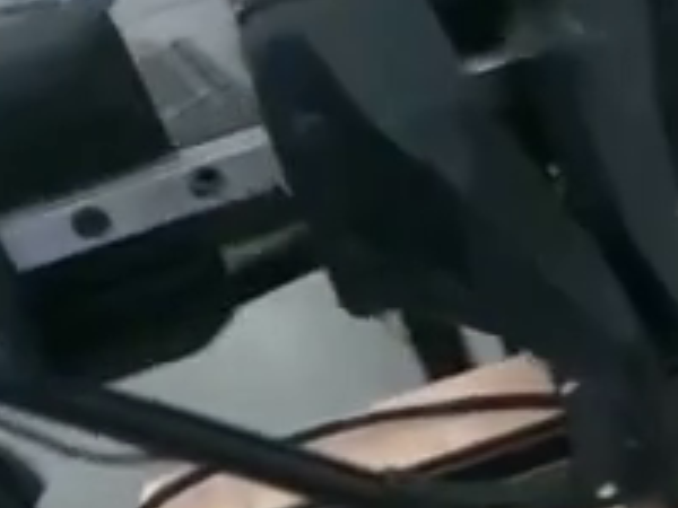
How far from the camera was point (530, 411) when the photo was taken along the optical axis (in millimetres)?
699

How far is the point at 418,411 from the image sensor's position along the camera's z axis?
29.52 inches

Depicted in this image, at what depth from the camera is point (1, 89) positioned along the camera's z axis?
8.15 inches

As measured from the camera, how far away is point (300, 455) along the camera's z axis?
0.61m

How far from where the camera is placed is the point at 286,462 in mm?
604

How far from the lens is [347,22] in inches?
7.41
